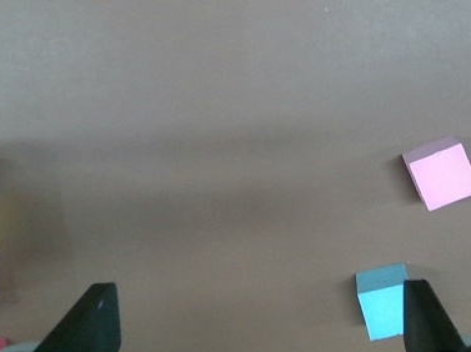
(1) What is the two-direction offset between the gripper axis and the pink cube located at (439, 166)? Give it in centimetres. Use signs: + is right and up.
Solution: (17.4, -4.4)
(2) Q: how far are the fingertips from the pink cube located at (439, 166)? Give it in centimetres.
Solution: 40.8
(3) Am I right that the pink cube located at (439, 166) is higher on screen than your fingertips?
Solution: yes
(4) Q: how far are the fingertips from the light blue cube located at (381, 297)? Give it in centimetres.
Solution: 43.8
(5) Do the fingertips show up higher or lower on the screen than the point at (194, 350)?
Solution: higher
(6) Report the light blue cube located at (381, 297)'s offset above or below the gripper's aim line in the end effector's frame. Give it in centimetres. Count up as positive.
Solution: -20.0
